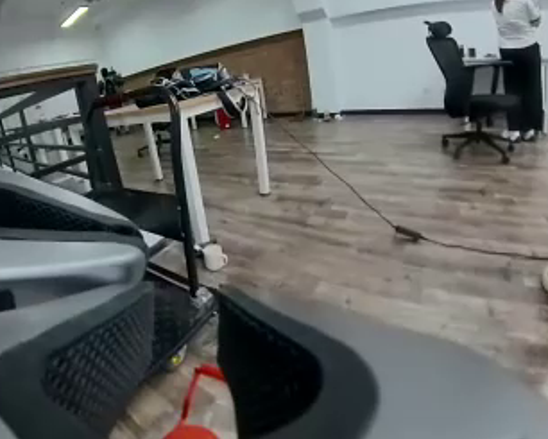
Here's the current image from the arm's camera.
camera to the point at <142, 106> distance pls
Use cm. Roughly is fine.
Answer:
The point at <142, 106> sits about 113 centimeters away.
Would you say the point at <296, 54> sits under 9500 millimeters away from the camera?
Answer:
yes
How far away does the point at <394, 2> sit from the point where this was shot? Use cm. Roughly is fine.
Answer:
Roughly 294 centimeters from the viewpoint.
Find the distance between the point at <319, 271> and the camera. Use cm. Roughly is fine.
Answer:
Close to 121 centimeters.
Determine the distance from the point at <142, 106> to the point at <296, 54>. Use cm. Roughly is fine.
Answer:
They're about 361 centimeters apart.
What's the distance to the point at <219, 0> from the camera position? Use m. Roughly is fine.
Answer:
Roughly 3.69 meters.
